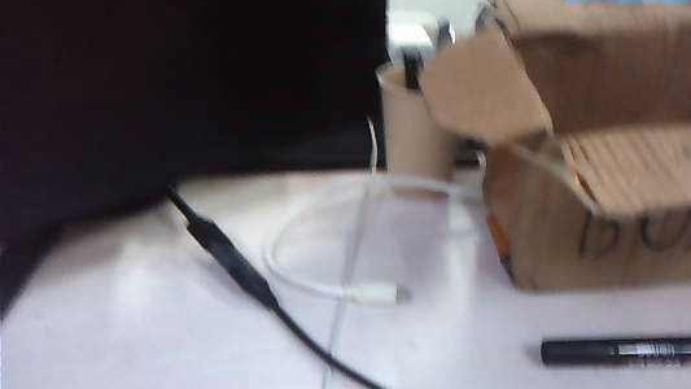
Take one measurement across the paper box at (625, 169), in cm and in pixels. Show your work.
Physical span ~ 18.8 cm
Edge pixels: (625, 4), (625, 284)
Span in the image = 284 - 4 = 280 px
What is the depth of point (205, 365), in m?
0.313
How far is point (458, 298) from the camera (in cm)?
37.3
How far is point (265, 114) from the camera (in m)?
0.403
